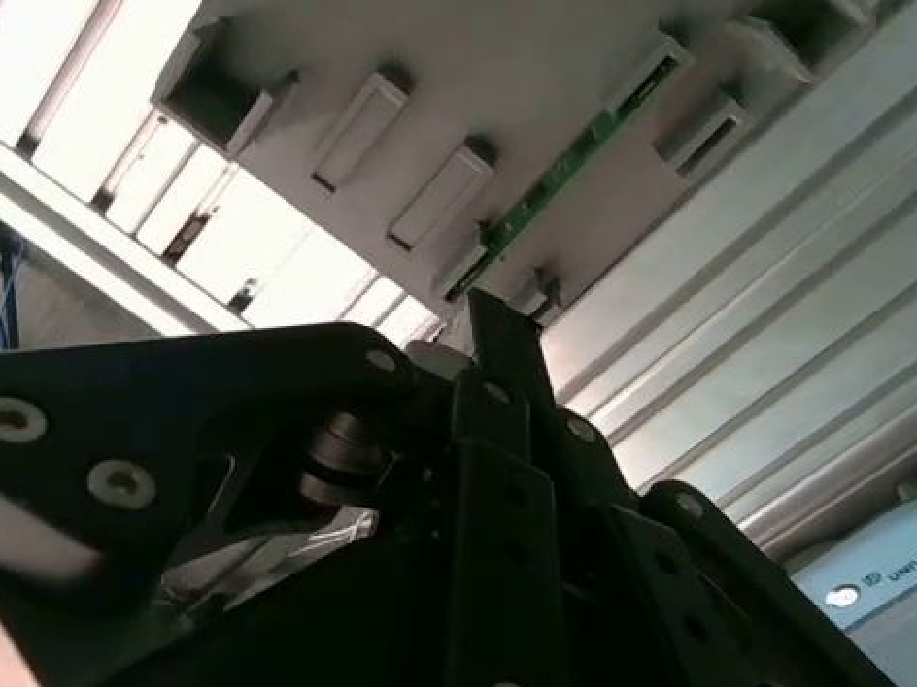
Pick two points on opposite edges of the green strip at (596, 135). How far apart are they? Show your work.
Physical size ≈ 10.7 cm
Edge pixels: (486, 250), (672, 57)
Size in the image = √((672 − 486)² + (250 − 57)²) = 268 px
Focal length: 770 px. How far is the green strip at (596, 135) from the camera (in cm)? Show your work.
Depth = focal length × physical size ÷ size in the image = 770 × 10.7 ÷ 268 = 30.7 cm
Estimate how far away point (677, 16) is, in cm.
30.6
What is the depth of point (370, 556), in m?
0.086
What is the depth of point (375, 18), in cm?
31.1
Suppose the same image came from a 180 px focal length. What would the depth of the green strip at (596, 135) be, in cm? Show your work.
Depth = focal length × physical size ÷ size in the image = 180 × 10.7 ÷ 268 = 7.2 cm
